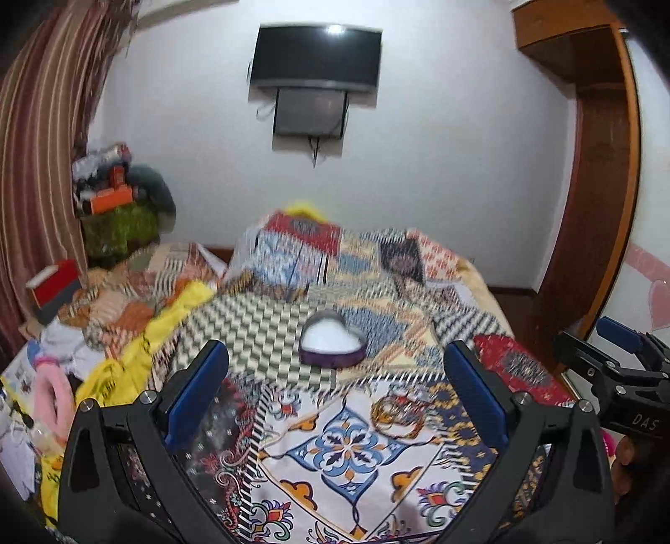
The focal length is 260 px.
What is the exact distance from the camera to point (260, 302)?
437mm

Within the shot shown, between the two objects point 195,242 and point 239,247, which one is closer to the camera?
point 239,247

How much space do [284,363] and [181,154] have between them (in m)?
1.610

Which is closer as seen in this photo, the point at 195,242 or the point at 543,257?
the point at 195,242

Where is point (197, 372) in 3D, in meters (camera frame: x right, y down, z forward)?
(-0.051, 0.038, 0.080)

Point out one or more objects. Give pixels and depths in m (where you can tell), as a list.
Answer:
- black flat television (316, 57): 1.076 m
- plain white wall (461, 168): 1.444 m
- tall brown wooden wardrobe (595, 209)
- wide bed (293, 318): 0.418 m

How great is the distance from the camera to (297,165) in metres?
1.425

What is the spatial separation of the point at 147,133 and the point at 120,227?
0.713 metres

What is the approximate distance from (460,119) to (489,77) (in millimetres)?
459

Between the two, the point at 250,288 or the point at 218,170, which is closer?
the point at 250,288

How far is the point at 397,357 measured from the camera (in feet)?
1.094

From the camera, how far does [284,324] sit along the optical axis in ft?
1.332

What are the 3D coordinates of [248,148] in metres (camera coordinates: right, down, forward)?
(-0.524, -0.725, 1.360)

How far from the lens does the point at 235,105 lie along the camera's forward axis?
4.042 feet

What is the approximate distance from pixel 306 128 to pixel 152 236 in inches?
47.81

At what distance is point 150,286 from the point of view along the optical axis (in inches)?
31.47

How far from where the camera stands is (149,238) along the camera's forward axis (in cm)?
136.2

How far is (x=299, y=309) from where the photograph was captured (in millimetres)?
442
